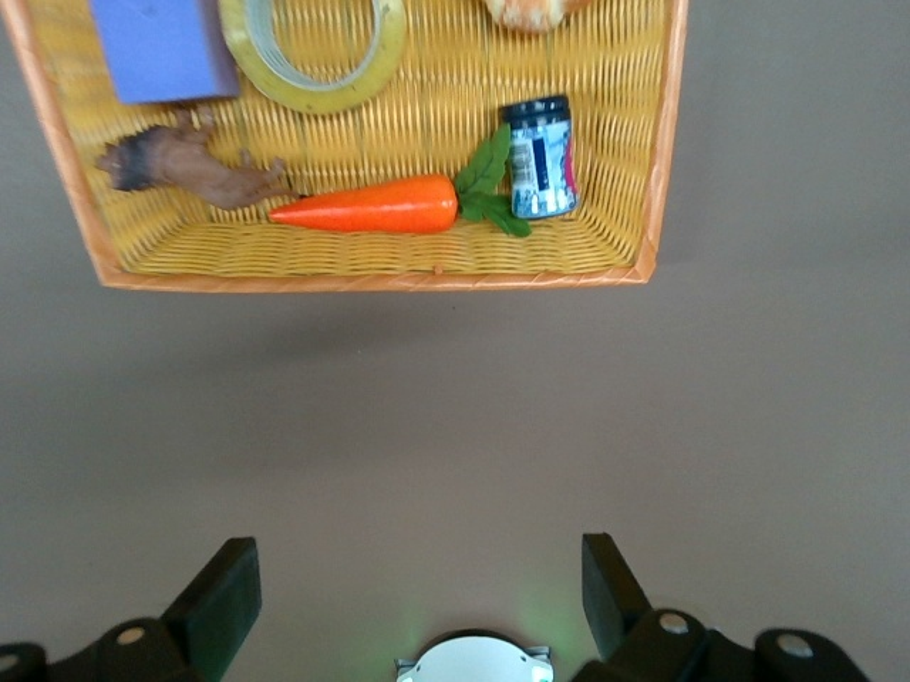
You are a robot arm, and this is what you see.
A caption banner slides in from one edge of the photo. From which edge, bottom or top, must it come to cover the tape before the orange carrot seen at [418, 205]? top
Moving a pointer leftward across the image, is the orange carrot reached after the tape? no
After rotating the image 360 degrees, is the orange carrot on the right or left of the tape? right
